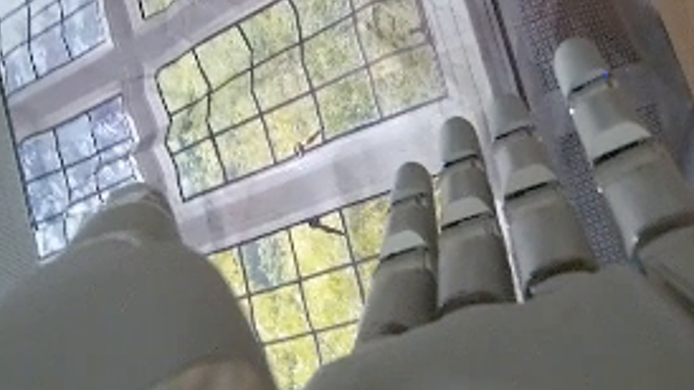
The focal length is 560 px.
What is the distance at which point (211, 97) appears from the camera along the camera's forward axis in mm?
672

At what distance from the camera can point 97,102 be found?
76.5 centimetres

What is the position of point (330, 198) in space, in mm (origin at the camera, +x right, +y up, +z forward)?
(-16, -3, 597)

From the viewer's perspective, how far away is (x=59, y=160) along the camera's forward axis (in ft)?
2.625

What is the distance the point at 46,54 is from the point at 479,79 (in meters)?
0.597

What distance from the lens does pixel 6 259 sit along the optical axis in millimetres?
1556

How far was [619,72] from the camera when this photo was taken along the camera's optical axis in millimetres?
524

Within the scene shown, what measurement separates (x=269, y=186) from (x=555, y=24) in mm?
337

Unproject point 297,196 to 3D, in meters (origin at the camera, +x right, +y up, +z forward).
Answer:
(-0.052, 0.000, 0.618)

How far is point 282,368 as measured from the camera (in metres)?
0.629

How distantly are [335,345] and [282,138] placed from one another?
0.700 ft

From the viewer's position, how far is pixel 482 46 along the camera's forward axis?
542mm

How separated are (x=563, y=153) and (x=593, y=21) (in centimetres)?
12.3

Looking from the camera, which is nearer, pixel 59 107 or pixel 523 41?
pixel 523 41

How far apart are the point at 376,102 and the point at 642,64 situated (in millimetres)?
261

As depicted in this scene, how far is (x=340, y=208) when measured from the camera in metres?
0.592

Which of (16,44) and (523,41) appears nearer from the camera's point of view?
(523,41)

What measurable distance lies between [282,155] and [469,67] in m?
0.222

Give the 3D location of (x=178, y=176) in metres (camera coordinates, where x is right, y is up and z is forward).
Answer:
(-0.201, 0.022, 0.692)

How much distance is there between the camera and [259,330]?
64.2cm
